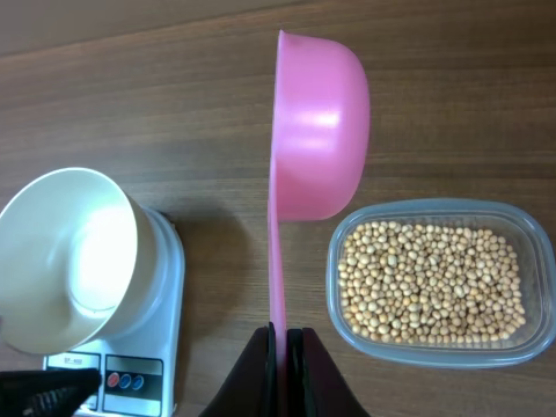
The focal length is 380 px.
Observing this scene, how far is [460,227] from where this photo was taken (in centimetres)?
30.5

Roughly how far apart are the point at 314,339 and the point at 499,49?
419 millimetres

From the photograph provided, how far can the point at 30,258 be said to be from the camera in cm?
38.2

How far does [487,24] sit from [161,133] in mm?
390

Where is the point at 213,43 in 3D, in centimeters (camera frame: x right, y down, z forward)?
(-8.3, -21.4, 48.6)

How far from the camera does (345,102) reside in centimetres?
11.5

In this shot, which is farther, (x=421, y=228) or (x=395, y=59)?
(x=395, y=59)

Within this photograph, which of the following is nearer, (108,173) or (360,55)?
(360,55)

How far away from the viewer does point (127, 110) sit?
49.5 cm

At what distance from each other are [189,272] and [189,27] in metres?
0.329

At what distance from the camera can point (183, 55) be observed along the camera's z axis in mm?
495

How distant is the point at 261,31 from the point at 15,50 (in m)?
0.405

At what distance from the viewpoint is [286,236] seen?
0.388 metres

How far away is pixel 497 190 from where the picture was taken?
344 mm

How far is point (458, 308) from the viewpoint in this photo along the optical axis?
0.289m

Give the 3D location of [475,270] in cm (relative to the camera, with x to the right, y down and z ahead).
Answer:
(16.0, 5.0, 29.8)

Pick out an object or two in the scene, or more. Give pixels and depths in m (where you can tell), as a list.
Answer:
- beige beans [429, 278]: 0.295 m
- clear tub [547, 289]
- pink scoop [319, 127]: 0.114 m
